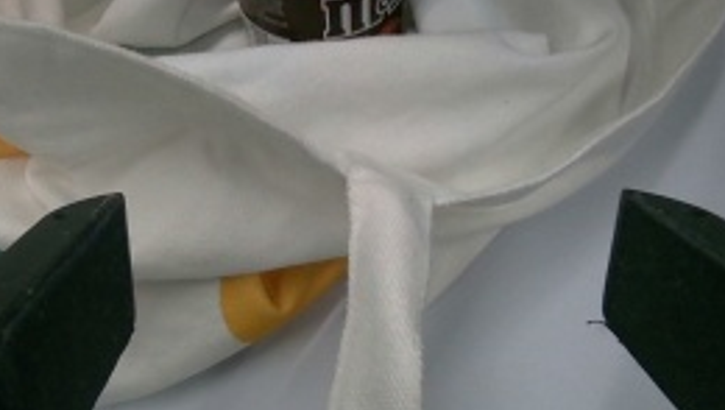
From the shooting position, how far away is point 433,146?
7.36 inches

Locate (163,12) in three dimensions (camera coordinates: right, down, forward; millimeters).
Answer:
(-80, -78, 235)

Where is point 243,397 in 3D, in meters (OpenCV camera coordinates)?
(-0.036, 0.059, 0.183)

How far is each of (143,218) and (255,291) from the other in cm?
3.8

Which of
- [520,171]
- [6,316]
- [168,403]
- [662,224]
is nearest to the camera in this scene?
[6,316]

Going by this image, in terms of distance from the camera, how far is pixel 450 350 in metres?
0.194

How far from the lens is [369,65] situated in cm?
17.7

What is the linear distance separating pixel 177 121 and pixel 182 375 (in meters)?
0.078

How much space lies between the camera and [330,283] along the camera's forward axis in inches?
7.46

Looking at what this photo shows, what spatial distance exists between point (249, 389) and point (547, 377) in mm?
91

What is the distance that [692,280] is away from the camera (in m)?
0.082

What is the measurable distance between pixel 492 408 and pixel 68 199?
0.444 ft

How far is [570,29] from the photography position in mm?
226

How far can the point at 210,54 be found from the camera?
0.177 metres

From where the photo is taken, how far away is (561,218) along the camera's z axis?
8.62 inches

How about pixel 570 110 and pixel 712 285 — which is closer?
pixel 712 285

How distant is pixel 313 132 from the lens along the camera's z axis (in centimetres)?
17.6

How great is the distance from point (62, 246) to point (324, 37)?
0.155 metres

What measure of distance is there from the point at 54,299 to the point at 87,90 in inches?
3.20

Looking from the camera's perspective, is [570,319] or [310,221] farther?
[570,319]

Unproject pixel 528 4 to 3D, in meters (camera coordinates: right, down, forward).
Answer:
(0.063, -0.077, 0.235)

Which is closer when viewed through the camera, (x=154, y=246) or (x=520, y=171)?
(x=154, y=246)

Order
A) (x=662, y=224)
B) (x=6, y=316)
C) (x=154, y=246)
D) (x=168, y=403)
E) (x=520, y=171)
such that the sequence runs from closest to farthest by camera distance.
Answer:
(x=6, y=316) → (x=662, y=224) → (x=154, y=246) → (x=168, y=403) → (x=520, y=171)
